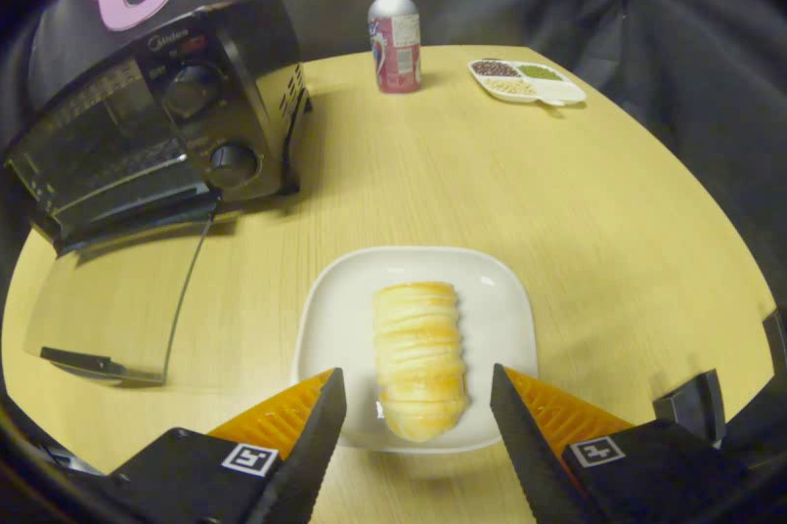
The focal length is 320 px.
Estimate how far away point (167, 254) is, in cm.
23.3
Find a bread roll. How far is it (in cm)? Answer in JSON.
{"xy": [420, 357], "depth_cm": 16.4}
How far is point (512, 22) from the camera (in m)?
0.503
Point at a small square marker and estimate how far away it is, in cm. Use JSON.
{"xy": [249, 458], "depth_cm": 5.9}
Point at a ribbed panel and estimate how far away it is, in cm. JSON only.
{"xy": [276, 416], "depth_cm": 9.3}
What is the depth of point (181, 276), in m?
0.220
